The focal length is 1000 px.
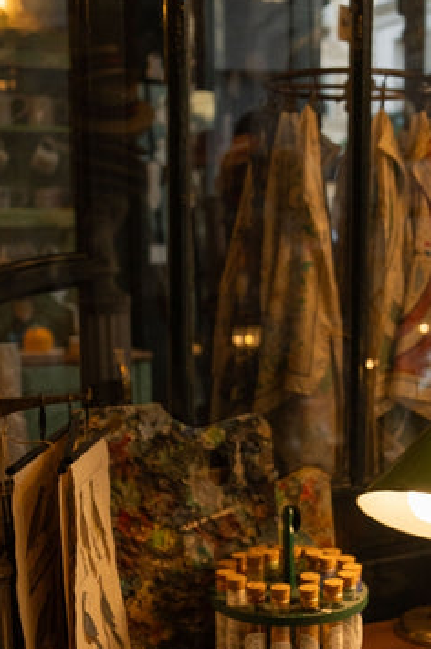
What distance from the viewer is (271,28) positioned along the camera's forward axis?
4.15 m

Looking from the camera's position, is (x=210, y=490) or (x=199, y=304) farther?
(x=199, y=304)

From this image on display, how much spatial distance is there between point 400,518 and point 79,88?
124 centimetres

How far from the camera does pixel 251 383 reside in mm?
2137

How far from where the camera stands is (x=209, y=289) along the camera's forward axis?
254cm

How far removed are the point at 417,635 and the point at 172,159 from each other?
0.95m

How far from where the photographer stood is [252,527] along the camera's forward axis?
5.60ft

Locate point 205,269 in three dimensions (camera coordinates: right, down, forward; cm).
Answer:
(-3, -16, 303)

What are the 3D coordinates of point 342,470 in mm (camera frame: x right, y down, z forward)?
(253, 292, 1977)

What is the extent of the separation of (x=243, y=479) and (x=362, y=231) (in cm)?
56

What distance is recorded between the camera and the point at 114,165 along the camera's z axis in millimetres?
2260

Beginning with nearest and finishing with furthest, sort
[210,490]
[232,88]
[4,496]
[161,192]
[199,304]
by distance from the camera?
[4,496] < [210,490] < [199,304] < [161,192] < [232,88]

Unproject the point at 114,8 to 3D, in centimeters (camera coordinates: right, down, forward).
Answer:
(-21, -66, 225)

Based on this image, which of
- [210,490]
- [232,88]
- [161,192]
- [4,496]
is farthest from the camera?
[232,88]

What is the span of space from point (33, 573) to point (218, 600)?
0.97 ft

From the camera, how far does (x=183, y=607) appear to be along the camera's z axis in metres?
1.62

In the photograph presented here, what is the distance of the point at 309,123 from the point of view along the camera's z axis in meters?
2.22

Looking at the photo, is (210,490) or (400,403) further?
(400,403)

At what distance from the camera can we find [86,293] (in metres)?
2.39

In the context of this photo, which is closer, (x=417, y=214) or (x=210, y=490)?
(x=210, y=490)

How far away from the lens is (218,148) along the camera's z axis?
3907 millimetres

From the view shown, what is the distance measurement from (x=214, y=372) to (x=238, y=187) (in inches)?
18.0

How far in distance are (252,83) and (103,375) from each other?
1749mm
